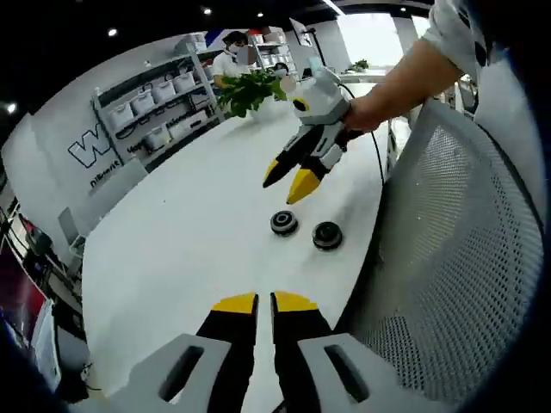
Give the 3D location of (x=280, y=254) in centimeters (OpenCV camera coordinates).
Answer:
(1.4, 7.6, 30.6)

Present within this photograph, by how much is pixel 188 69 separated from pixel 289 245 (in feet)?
8.67

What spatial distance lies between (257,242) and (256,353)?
8.08 inches

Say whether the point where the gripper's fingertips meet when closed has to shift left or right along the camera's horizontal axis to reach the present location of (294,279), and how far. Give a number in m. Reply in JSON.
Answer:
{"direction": "right", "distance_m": 0.031}

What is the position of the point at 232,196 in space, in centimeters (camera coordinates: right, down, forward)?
(-10.8, -3.5, 49.2)

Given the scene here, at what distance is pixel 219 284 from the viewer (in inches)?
10.39

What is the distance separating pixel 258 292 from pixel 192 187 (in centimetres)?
48.5

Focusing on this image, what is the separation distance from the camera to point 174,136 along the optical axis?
1.75 metres

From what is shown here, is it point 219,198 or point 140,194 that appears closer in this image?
point 219,198

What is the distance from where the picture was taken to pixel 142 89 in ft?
4.62

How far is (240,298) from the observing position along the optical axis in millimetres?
97

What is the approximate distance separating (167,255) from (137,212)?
0.30m

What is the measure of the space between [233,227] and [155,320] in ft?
0.83

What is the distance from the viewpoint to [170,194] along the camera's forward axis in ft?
1.91

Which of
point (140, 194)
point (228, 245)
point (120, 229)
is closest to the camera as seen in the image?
point (228, 245)

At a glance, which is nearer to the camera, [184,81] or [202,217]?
[202,217]

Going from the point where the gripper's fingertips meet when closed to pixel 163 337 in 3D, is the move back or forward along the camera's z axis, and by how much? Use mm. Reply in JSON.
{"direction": "forward", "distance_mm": 58}

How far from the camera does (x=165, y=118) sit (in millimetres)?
1740

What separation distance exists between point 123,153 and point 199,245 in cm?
196.7

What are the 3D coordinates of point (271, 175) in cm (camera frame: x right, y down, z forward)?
(-0.1, -5.4, 28.3)

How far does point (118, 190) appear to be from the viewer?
0.77 m

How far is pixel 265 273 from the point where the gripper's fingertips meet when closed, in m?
0.17

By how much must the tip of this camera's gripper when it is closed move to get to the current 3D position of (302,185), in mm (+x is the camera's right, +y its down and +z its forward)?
(34, -88, 105)

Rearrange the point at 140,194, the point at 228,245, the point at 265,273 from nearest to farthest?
the point at 265,273
the point at 228,245
the point at 140,194

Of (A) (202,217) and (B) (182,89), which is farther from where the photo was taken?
(B) (182,89)

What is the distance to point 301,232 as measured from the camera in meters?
0.32

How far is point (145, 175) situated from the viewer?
2.979 ft
